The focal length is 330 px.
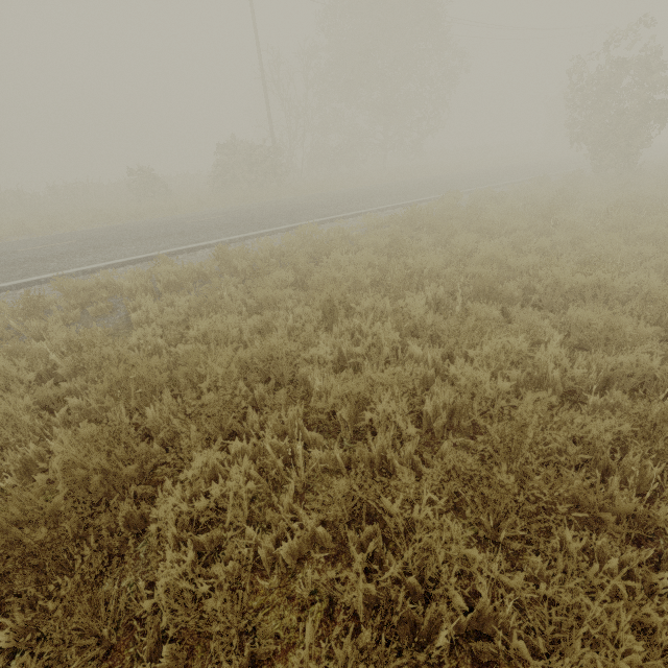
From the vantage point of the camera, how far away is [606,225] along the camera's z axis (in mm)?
8008

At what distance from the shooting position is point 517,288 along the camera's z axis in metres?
5.21

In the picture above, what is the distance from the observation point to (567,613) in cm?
172

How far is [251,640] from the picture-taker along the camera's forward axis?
1949 millimetres

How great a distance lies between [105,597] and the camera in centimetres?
220

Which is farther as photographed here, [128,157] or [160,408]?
[128,157]

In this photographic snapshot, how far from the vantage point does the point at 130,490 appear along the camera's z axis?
105 inches

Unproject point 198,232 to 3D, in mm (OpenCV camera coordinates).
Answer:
(-4426, -3333, 10938)

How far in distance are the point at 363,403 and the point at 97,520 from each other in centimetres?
240

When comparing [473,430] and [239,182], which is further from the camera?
[239,182]

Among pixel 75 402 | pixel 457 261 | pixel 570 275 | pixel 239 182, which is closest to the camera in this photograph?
pixel 75 402

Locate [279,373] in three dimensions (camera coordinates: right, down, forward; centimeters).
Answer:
(-66, 47, 400)

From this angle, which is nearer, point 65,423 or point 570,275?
point 65,423

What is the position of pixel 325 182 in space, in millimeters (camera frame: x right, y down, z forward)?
(-640, -10955, 24094)

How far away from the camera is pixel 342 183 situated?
2366cm

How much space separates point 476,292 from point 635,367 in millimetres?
2484

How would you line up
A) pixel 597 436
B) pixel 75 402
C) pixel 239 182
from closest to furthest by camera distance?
pixel 597 436
pixel 75 402
pixel 239 182

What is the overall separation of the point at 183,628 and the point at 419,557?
1.49 m

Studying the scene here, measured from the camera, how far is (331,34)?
23.8m

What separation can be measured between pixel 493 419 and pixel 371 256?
404 centimetres

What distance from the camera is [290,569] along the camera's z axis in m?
2.27
